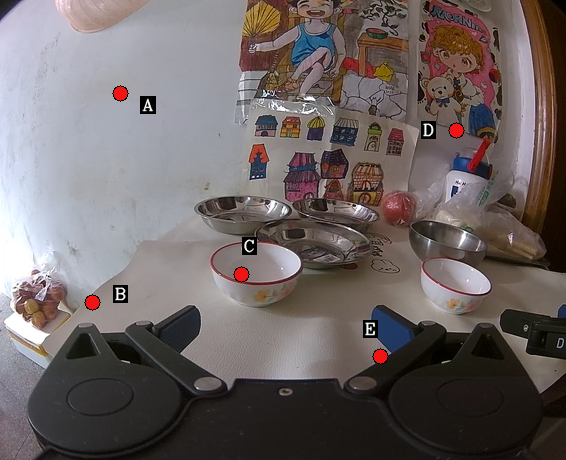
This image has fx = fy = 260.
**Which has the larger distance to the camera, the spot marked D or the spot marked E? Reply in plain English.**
Of the spot marked D and the spot marked E, the one farther from the camera is the spot marked D.

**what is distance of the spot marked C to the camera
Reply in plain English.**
The range from the camera to the spot marked C is 25.5cm.

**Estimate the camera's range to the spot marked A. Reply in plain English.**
The spot marked A has a depth from the camera of 50.6cm.

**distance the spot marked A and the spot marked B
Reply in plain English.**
The spot marked A and the spot marked B are 59.2cm apart.

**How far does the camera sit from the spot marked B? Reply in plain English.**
The camera's distance to the spot marked B comes out to 20.3cm.

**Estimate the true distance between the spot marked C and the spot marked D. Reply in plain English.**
The distance separating the spot marked C and the spot marked D is roughly 57.8cm.

